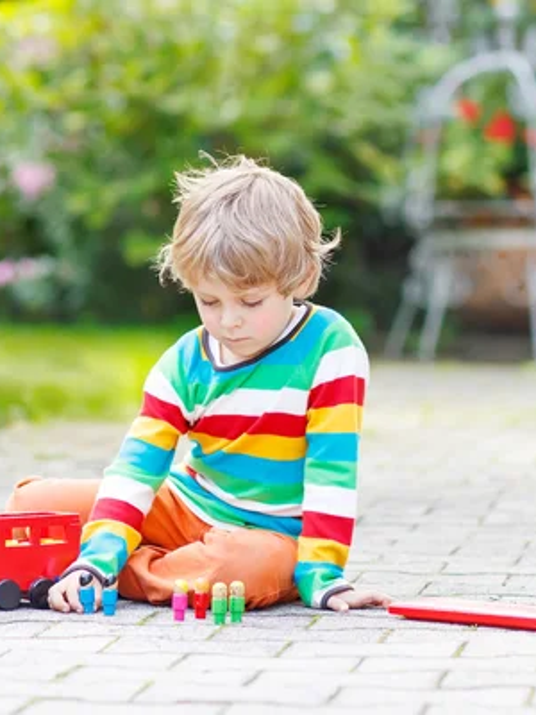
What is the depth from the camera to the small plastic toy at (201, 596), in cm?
359.0
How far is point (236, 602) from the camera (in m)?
3.54
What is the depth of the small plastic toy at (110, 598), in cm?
363.5
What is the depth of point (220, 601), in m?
3.52
